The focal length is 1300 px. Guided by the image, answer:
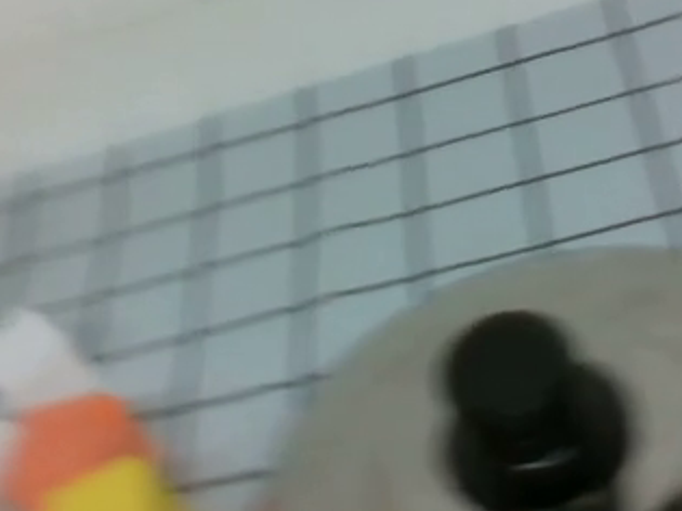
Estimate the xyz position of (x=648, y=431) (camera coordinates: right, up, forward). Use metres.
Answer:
(0.089, -0.051, 0.374)

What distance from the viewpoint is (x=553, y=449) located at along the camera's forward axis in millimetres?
359

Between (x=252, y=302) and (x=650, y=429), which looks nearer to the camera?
(x=650, y=429)

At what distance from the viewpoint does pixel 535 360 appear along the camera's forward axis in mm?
358

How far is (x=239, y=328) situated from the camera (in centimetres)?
52.7

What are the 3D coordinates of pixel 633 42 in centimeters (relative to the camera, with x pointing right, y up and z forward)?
(12.9, 9.5, 58.0)

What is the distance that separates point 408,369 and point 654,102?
0.188 meters

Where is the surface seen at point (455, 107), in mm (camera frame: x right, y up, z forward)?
(52, 67, 586)

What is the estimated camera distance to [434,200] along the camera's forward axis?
0.546 metres

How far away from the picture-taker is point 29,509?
0.464 metres

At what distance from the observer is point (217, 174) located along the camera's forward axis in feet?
1.988

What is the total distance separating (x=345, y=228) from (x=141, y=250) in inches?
3.84

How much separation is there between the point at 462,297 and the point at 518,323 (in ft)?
0.281

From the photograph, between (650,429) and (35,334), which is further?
(35,334)

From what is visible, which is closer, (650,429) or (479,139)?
(650,429)

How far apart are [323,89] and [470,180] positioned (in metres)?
0.113

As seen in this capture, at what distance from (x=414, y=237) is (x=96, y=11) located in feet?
0.636

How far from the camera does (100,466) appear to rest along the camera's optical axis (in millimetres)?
450

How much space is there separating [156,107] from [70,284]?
11.4 cm

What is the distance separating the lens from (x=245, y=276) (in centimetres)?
54.9

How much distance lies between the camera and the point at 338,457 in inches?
16.20
